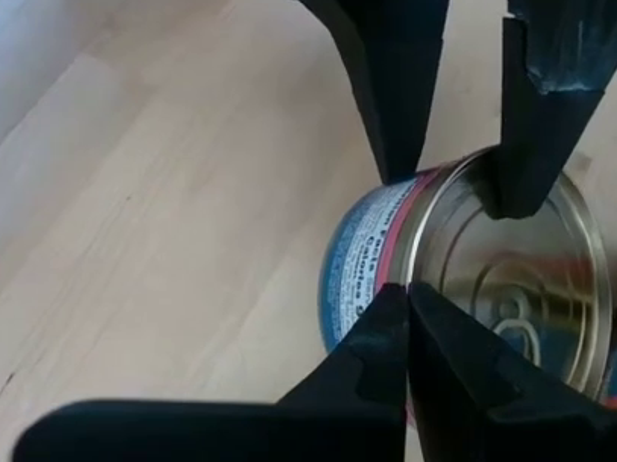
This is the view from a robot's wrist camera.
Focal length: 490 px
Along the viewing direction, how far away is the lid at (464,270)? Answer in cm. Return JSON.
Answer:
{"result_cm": 12.5}
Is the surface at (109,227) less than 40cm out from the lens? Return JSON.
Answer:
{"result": true}
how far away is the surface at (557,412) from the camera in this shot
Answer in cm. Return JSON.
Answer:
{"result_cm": 5.5}
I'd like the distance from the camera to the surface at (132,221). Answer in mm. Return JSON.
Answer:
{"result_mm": 211}
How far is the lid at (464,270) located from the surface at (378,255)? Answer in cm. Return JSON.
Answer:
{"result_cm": 2.3}
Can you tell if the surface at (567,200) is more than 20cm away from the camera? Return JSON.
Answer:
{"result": false}
